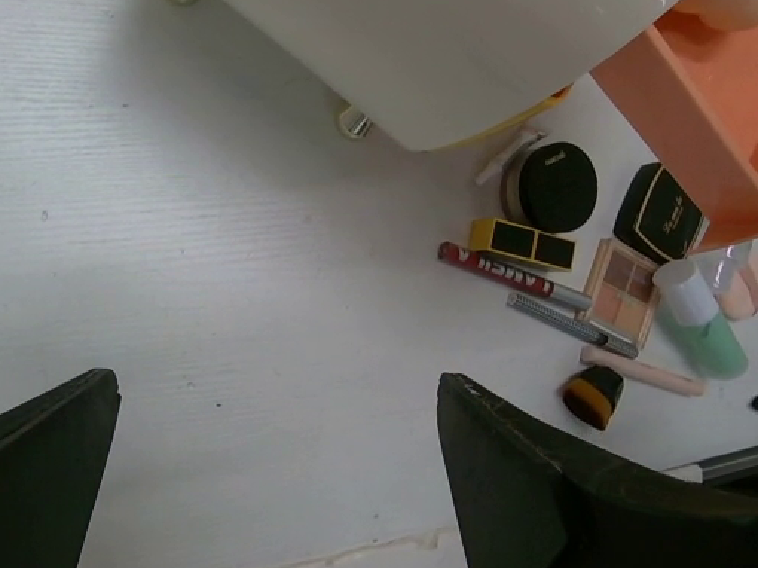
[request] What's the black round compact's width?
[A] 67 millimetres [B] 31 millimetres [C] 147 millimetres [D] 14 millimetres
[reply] [A] 67 millimetres
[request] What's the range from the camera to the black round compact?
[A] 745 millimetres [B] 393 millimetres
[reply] [B] 393 millimetres
